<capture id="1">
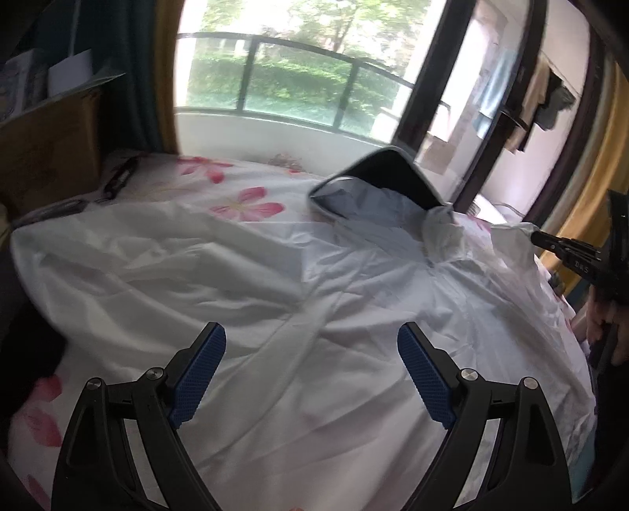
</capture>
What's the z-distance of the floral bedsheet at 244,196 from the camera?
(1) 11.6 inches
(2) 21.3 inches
(1)
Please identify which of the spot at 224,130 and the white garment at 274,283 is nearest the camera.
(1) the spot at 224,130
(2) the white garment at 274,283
(2)
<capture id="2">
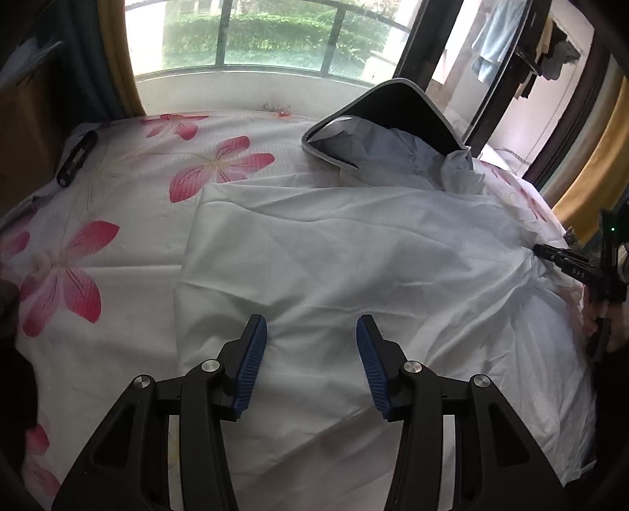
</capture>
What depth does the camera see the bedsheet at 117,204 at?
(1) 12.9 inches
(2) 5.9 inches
(2)
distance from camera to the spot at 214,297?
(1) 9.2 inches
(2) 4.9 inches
(2)
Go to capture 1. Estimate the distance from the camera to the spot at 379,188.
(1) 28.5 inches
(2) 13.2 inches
(2)
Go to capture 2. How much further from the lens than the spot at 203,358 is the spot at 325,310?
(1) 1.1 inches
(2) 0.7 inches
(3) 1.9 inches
(1)
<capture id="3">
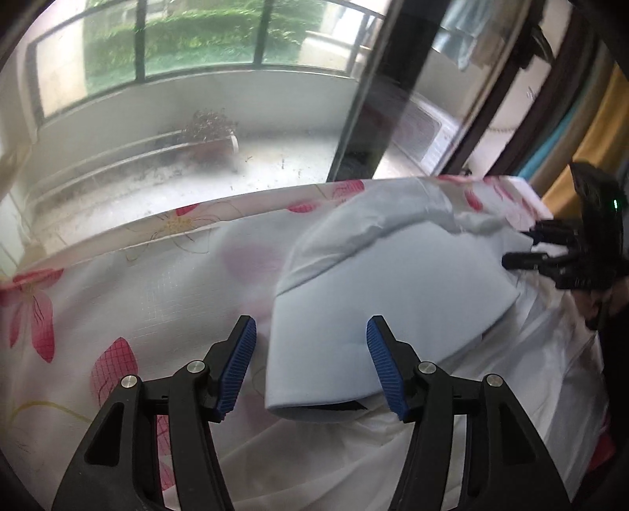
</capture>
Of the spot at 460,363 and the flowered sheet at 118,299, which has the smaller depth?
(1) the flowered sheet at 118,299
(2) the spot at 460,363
(1)
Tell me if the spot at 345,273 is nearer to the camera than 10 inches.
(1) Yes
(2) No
(1)
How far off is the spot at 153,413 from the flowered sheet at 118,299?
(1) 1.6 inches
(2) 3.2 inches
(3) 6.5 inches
(2)
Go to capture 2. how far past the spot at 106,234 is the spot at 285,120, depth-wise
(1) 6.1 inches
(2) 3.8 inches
(1)
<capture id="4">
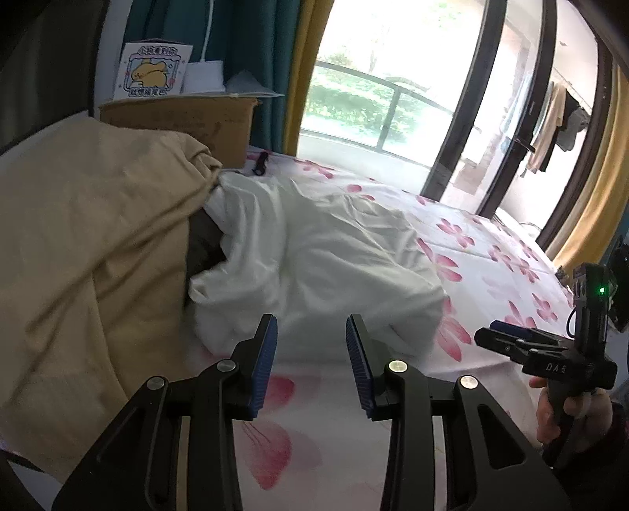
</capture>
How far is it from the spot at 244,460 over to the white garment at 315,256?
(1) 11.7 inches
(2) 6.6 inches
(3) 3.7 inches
(2)
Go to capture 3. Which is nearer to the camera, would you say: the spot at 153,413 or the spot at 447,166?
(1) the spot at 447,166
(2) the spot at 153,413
(2)
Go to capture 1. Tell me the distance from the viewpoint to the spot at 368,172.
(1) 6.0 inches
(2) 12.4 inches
(2)
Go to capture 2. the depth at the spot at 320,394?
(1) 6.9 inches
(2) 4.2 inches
(2)
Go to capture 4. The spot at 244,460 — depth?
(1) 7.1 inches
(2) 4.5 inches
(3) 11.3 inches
(2)
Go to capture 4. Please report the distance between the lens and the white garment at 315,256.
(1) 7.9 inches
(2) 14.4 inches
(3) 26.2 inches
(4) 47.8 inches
(1)
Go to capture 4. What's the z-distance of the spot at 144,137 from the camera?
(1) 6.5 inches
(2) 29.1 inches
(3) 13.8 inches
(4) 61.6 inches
(1)
